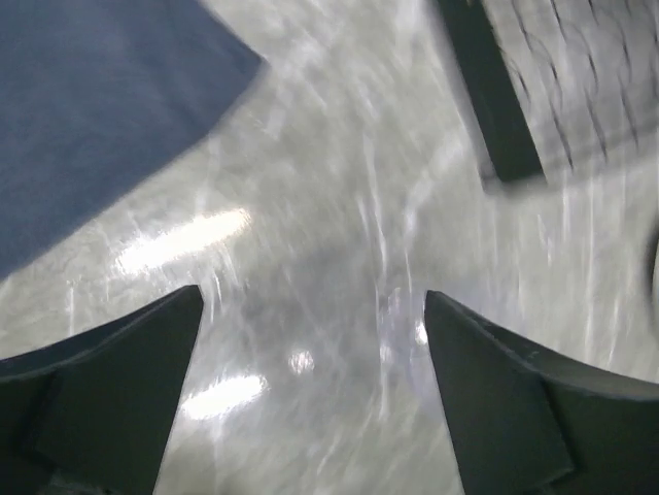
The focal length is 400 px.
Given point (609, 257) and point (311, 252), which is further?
point (609, 257)

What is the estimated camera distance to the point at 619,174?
37.4cm

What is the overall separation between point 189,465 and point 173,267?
151 millimetres

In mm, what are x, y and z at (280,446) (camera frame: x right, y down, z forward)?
(-37, 154, 315)

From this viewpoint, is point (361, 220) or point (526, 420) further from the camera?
point (361, 220)

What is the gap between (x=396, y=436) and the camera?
0.33m

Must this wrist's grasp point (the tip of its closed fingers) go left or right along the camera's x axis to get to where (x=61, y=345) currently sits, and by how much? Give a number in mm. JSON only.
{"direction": "left", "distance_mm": 55}

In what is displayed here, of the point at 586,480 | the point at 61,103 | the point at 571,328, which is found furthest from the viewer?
the point at 571,328

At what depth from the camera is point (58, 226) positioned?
0.28m

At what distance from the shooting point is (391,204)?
334 mm

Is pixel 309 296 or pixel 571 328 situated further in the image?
pixel 571 328

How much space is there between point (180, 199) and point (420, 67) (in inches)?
8.88

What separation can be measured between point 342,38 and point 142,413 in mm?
317

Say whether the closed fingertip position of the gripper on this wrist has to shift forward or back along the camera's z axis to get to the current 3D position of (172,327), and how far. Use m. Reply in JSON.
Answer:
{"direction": "back", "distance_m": 0.027}

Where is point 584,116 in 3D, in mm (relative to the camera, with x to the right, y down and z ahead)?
(236, -123, 367)

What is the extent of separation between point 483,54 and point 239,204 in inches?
8.28

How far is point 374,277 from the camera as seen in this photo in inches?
13.01

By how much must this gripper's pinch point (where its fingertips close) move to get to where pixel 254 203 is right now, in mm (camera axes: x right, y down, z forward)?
(-51, -54, 165)

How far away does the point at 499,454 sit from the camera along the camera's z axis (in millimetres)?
84

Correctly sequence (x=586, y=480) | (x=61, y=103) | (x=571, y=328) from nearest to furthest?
(x=586, y=480) < (x=61, y=103) < (x=571, y=328)

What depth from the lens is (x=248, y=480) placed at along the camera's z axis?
311 mm

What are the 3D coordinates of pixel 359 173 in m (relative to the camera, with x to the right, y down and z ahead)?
(0.026, -0.062, 0.329)

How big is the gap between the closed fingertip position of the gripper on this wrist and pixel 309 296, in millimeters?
173

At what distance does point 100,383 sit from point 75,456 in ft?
0.05

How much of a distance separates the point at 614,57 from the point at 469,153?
0.583 feet

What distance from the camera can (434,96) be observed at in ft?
1.12

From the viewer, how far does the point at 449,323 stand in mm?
119
